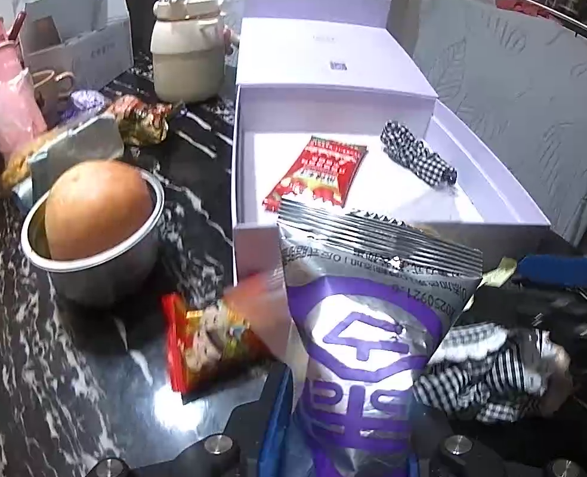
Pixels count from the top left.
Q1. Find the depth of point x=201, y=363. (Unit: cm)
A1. 17.3 cm

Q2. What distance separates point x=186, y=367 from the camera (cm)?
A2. 17.3 cm

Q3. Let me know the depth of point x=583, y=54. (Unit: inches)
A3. 16.5 in

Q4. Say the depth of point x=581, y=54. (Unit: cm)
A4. 42.1 cm

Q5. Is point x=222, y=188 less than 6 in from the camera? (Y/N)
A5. N

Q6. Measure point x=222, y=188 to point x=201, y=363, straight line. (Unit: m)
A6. 0.177 m

